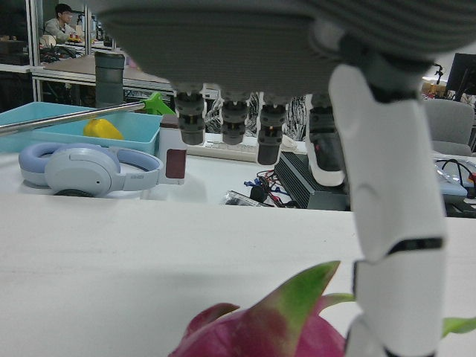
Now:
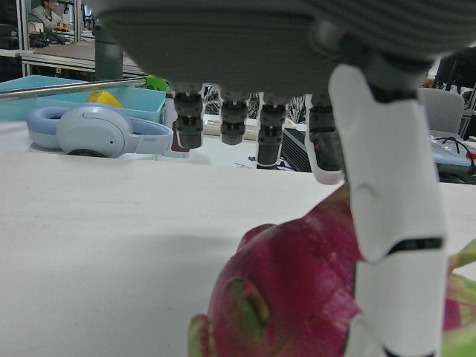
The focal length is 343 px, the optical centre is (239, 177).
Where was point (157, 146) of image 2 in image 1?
[145, 182]
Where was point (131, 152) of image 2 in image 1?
[119, 190]
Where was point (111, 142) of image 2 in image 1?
[98, 182]
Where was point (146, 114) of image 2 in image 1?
[139, 145]
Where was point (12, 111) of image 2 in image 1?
[9, 144]
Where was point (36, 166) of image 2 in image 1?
[22, 210]
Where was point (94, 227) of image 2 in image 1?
[68, 282]
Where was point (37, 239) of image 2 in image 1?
[10, 299]
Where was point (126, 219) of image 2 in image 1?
[102, 272]
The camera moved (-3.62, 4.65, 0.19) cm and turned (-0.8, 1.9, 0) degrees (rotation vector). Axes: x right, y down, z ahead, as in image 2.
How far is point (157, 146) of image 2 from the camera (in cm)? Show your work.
Same point in image 1: (145, 182)
Lens distortion: small
With the camera's turn undone = (145, 182) rotated by (0.8, -1.9, 0) degrees = (133, 177)
Disparity in y = 177 - 146 = 31 px
Pixels from centre = 177 - 177 = 0 px
Depth = (focal length * move down - pixels from centre * move ahead) / disparity = (343 * 4.65 - 0 * 0.19) / 31 = (1594.95 - 0) / 31 = 1594.95 / 31 = 51.5 cm
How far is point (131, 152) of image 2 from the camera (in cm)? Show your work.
Same point in image 1: (119, 190)
Lens distortion: small
With the camera's turn undone = (119, 190) rotated by (0.8, -1.9, 0) degrees = (106, 185)
Disparity in y = 185 - 152 = 33 px
Pixels from centre = 185 - 177 = 8 px
Depth = (focal length * move down - pixels from centre * move ahead) / disparity = (343 * 4.65 - 8 * 0.19) / 33 = (1594.95 - 1.52) / 33 = 1593.43 / 33 = 48.3 cm
